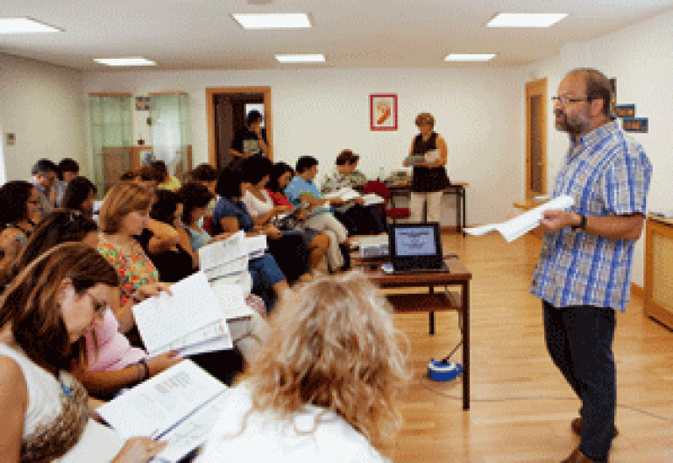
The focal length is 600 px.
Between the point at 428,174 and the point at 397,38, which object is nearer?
the point at 397,38

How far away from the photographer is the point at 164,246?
10.5 ft

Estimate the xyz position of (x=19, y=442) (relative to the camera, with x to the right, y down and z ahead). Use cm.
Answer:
(-65, 43, 124)

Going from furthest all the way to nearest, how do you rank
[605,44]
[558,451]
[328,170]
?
[328,170] → [605,44] → [558,451]

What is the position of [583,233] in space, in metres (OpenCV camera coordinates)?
(0.97, 0.01, 2.37)

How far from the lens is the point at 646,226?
4.74 m

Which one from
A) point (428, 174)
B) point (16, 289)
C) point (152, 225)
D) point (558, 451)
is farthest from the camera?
point (428, 174)

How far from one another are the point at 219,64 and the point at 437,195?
3.56 meters

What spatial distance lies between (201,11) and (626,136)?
3.71m

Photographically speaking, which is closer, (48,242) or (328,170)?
(48,242)

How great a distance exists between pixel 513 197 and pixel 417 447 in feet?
24.3

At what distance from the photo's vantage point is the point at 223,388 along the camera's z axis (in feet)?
5.69

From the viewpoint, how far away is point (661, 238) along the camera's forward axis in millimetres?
4500

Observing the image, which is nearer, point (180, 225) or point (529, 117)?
point (180, 225)

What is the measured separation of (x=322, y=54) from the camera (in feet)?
25.2

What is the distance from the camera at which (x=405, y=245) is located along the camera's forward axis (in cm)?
312

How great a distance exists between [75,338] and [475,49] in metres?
6.79

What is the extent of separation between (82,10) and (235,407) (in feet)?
15.4

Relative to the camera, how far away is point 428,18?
5.39m

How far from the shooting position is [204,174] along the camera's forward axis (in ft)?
17.6

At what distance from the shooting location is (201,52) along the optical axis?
7.23m

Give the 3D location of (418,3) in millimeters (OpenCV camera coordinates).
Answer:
(643, -1791, 4734)

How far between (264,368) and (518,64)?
8946 mm
